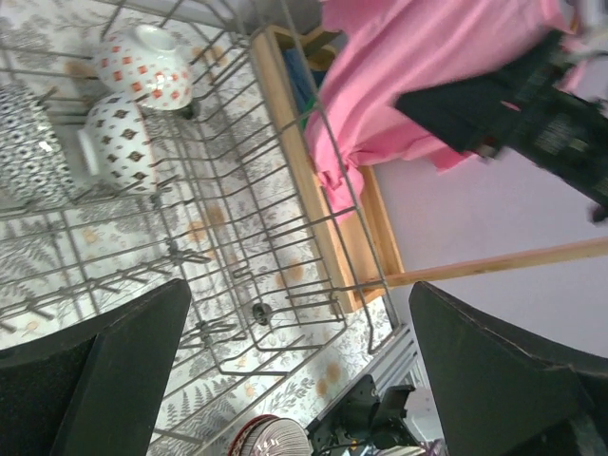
Of the point at (447, 298) and the point at (474, 235), which one is farther from the camera? Answer: The point at (474, 235) is further away.
Please give distance of the point at (474, 235) from the point at (404, 248). Answer: They're about 16.4 cm apart.
Does the point at (277, 191) lie beyond 100 cm of the camera? Answer: No
